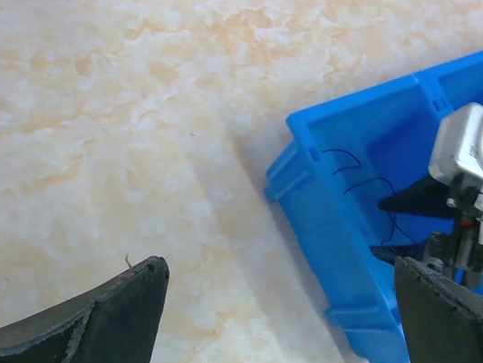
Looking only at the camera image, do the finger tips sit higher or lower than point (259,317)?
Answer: higher
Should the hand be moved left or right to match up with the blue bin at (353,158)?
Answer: right
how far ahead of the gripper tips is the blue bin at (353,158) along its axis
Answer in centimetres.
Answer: about 24.9 centimetres
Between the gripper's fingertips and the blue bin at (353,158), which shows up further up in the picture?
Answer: the blue bin at (353,158)
